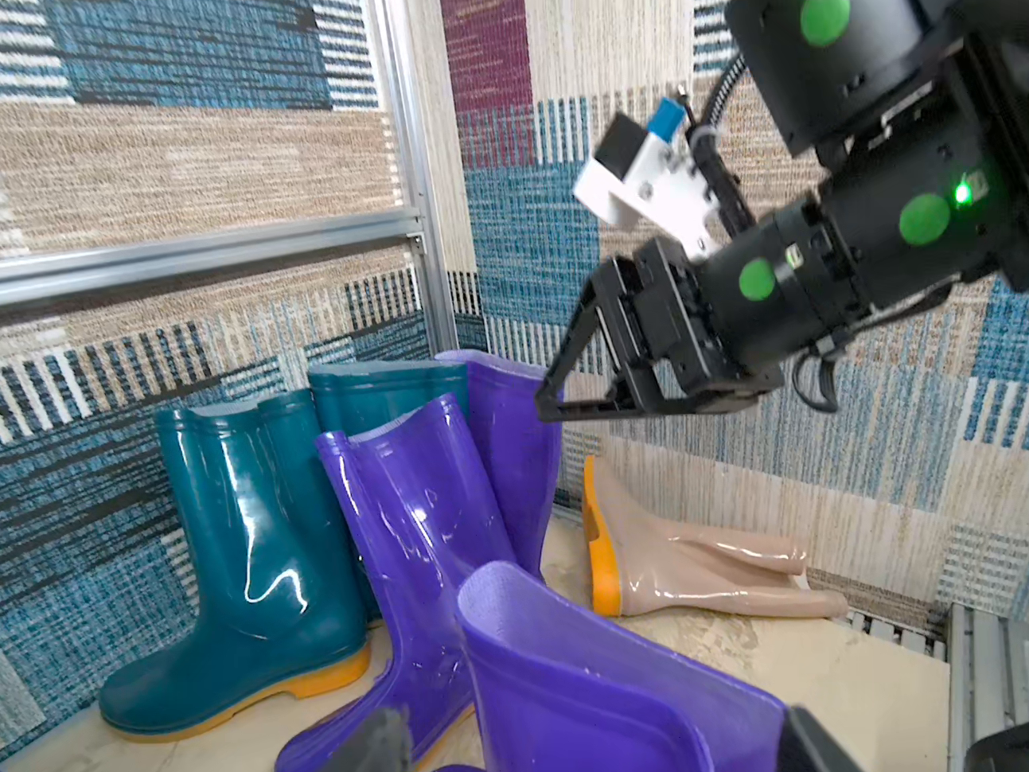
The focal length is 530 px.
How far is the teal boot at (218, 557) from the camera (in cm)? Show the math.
Physical size ≈ 26.7 cm
Edge pixels: (198, 408), (240, 709)
Size in pixels = √((240 - 198)² + (709 - 408)²) = 304 px
Distance = focal length × physical size / size in pixels = 530 × 26.7 / 304 = 46.5 cm
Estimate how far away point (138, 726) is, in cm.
48.3
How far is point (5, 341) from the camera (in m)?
0.467
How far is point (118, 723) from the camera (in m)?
0.484
